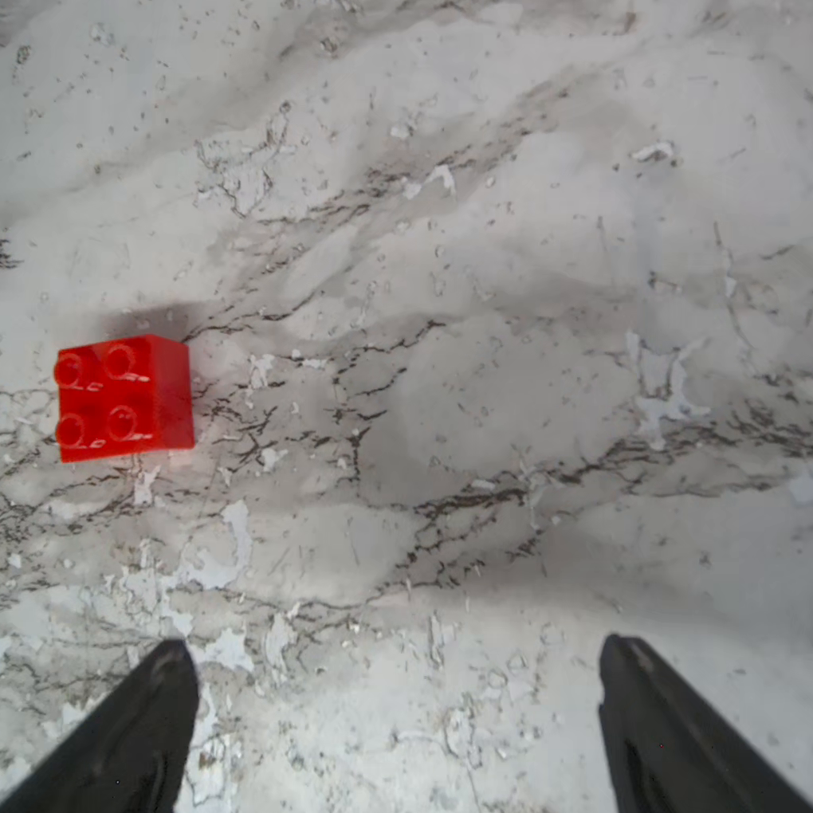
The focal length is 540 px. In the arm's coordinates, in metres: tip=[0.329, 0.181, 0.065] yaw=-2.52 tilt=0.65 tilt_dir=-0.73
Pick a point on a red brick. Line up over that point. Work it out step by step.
Red brick: pixel (124, 398)
Going straight down, the gripper lands at: (421, 599)
Offset right in the picture: about -0.082 m
Offset up in the picture: about 0.051 m
Picture right, in the arm's axes = (cos(yaw), sin(yaw)) = (cos(-2.52), sin(-2.52)) = (-0.813, -0.582)
Picture up, in the arm's axes = (-sin(yaw), cos(yaw)) = (0.582, -0.813)
Move = offset right * picture right + offset up * picture up = -0.082 * (-0.813, -0.582) + 0.051 * (0.582, -0.813) = (0.096, 0.006) m
New position = tip + move = (0.329, 0.181) + (0.096, 0.006) = (0.425, 0.187) m
Length of the move = sqrt(0.096^2 + 0.006^2) = 0.096 m
Lined up already (within 0.02 m)? 0.096 >= 0.02, so no
